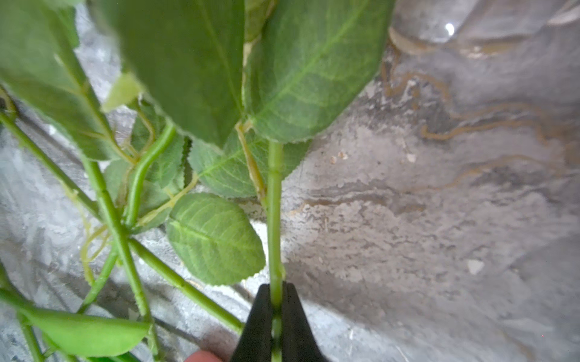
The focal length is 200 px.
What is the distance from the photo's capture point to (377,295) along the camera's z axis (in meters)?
0.091

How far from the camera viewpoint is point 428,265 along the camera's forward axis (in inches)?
3.29

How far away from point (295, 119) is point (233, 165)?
3.4 cm

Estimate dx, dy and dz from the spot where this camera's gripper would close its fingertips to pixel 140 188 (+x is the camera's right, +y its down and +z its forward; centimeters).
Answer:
(-6.5, -4.6, 0.0)

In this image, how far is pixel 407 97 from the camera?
0.076 meters

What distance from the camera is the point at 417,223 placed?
0.082 meters

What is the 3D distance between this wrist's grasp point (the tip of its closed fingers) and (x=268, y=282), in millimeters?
13

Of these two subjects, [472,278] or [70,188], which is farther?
[70,188]

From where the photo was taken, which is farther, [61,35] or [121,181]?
[121,181]

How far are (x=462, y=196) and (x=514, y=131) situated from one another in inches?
1.00

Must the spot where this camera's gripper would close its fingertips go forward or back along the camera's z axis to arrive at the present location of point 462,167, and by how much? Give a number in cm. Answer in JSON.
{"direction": "back", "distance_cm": 2.0}

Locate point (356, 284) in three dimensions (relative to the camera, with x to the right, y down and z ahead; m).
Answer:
(0.036, 0.046, 0.093)

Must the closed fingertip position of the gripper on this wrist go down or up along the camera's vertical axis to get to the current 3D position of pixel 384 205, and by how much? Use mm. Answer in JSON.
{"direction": "up", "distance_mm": 40}

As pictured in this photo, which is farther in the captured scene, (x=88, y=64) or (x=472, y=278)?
(x=88, y=64)

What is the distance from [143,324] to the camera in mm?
112

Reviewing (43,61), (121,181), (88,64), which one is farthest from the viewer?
(88,64)

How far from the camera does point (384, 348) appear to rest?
0.094 metres

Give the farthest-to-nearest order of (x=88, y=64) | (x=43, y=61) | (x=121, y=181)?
(x=88, y=64)
(x=121, y=181)
(x=43, y=61)

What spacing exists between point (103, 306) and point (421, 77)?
23.0 centimetres

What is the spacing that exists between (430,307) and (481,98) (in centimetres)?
7.9

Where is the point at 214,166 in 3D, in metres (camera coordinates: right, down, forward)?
(-0.026, -0.005, 0.084)

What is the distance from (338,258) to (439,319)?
4.6 centimetres

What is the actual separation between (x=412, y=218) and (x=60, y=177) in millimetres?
201

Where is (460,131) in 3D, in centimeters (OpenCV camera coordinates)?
(6.6, -1.6, 7.3)

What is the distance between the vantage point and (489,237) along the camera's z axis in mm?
76

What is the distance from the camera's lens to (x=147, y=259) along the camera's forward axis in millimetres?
108

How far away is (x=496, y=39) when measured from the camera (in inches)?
2.62
